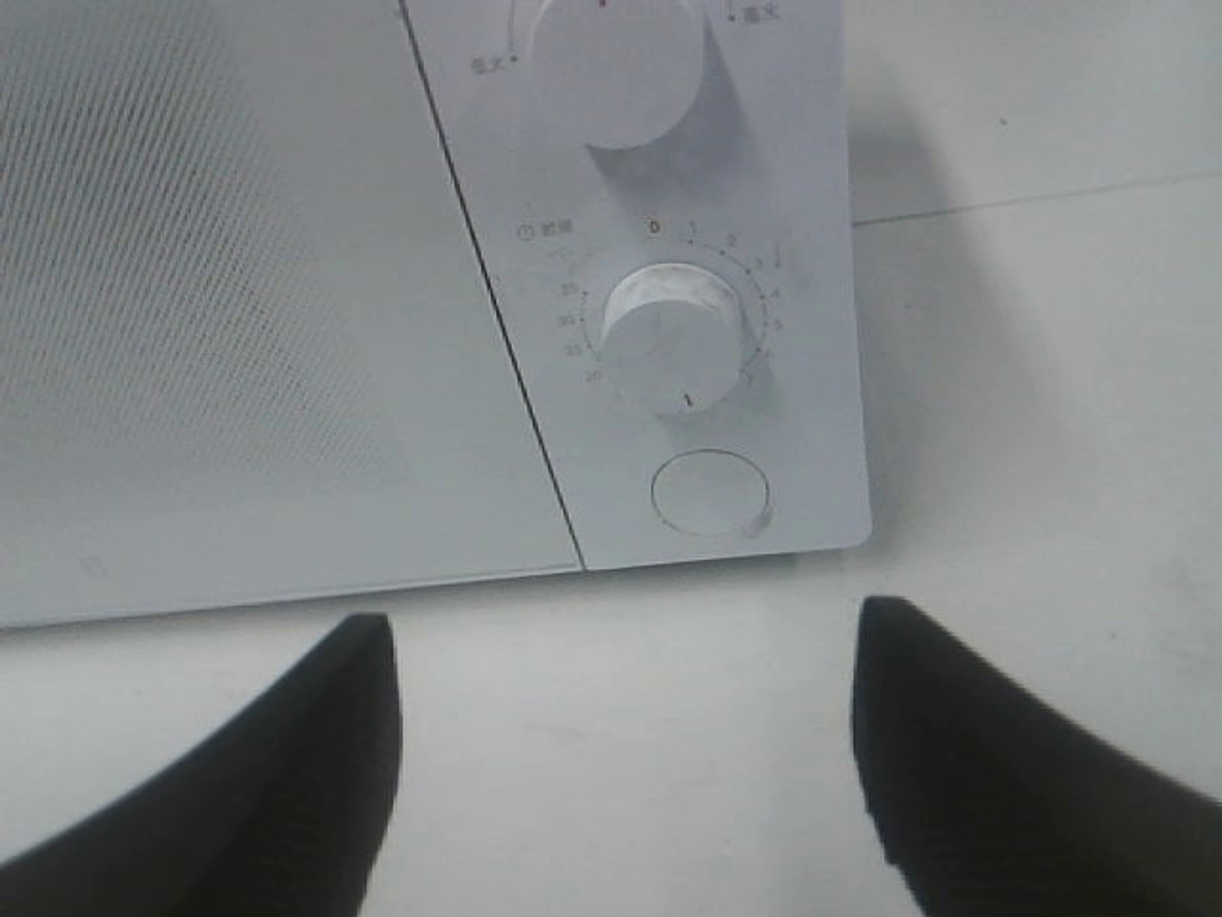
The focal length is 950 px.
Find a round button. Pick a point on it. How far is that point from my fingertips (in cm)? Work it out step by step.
Where the fingertips would meet: pixel (612, 670), depth ≈ 12.0 cm
Round button: pixel (713, 490), depth ≈ 28.7 cm
Forward = object depth − fingertip depth = 28.7 − 12.0 = 16.7 cm
Right of the fingertips ≈ 3.1 cm
Down from the fingertips ≈ -1.1 cm
Total distance = √(forward² + right² + down²) = √(16.7² + 3.1² + (-1.1)²) = 17.0 cm
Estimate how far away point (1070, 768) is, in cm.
8.4
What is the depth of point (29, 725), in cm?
31.5
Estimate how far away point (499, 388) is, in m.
0.27
